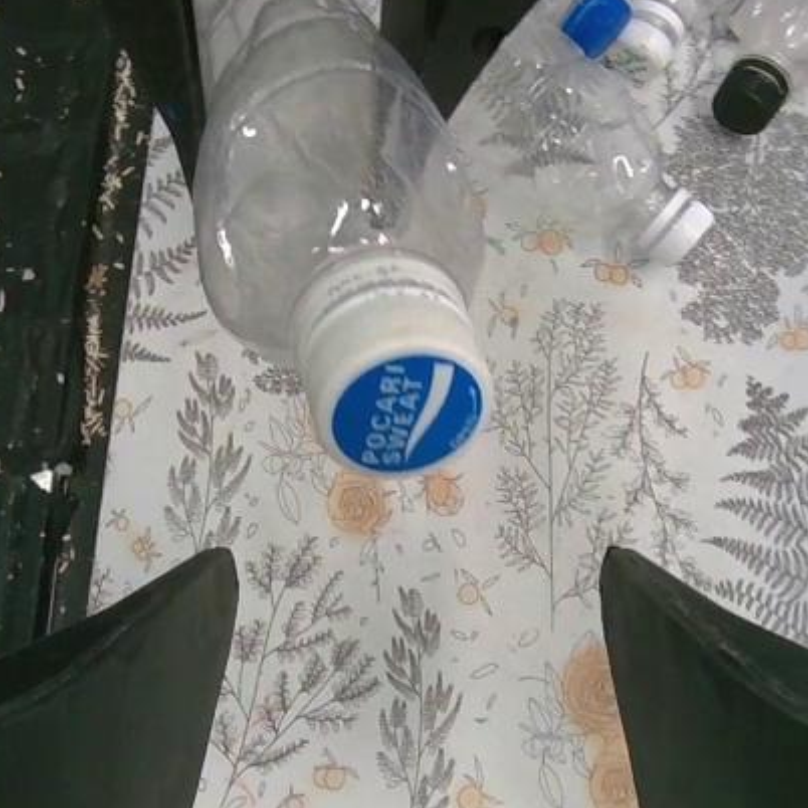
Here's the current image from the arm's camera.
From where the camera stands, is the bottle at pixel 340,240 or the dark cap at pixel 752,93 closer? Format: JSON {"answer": "bottle"}
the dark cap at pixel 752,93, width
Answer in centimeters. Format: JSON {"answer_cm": 2.8}
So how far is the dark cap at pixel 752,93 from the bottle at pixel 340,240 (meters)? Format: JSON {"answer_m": 0.308}
